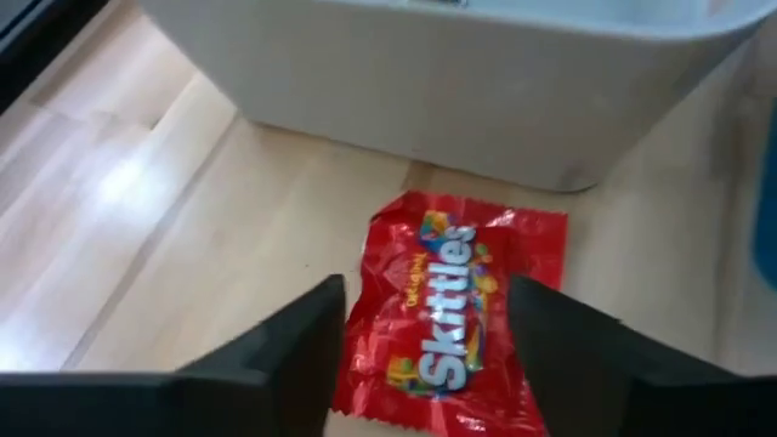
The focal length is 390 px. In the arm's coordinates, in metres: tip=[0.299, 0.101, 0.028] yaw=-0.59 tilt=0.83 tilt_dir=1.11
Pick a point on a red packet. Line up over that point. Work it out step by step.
Red packet: at (455, 308)
Going straight down, the gripper lands at: (432, 314)
Gap right in the picture ≈ 0.007 m
Gap up in the picture ≈ 0.001 m
Picture right, in the arm's axes = (cos(yaw), sin(yaw)) = (cos(-0.59), sin(-0.59)) = (0.831, -0.556)
Picture up, in the arm's axes = (-sin(yaw), cos(yaw)) = (0.556, 0.831)
Move = gap right × picture right + gap up × picture up = 0.007 × (0.831, -0.556) + 0.001 × (0.556, 0.831) = (0.006, -0.003) m
New position = tip + move = (0.299, 0.101) + (0.006, -0.003) = (0.305, 0.098) m
Distance to move = √(0.006² + (-0.003)²) = 0.007 m
Already lined up (within 0.02 m)? 0.007 < 0.02, so yes
